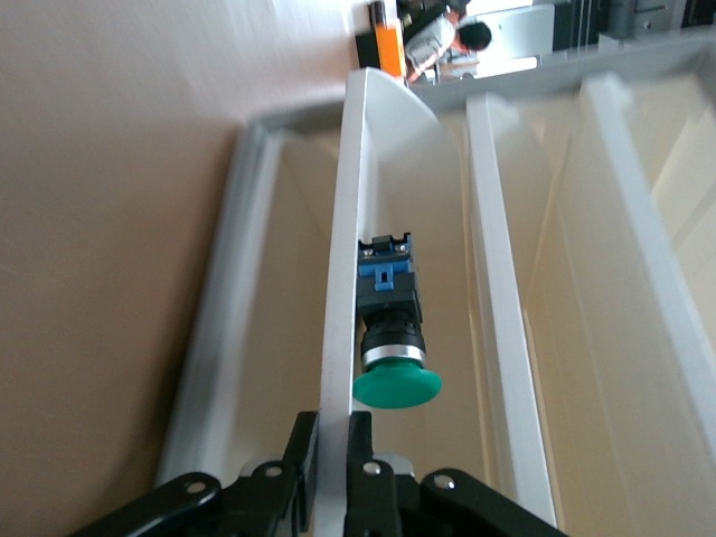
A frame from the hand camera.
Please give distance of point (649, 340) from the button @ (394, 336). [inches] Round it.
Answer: 4
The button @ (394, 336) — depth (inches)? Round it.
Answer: 7
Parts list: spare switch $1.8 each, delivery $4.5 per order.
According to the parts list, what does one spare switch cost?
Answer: One spare switch costs $1.8.
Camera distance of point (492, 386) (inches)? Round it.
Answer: 7
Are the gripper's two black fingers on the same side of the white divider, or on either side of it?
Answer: They are on either side of the white divider.
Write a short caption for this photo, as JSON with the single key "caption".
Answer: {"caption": "A robot gripper reaching into a white divided container that holds a push button switch"}
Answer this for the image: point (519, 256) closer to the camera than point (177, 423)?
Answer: No
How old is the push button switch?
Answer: Can't tell from the photo.
